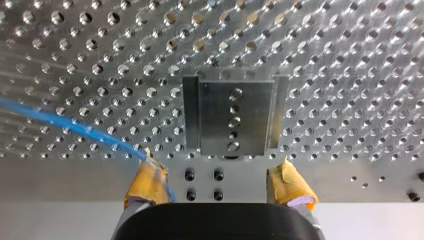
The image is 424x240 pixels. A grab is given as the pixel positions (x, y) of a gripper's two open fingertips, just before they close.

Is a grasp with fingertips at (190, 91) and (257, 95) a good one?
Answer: No

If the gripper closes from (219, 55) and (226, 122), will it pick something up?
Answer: No

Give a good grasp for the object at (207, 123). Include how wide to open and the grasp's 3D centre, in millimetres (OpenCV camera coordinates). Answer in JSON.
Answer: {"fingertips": [[165, 93], [282, 93]], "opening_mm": 65, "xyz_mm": [6, -19, 166]}

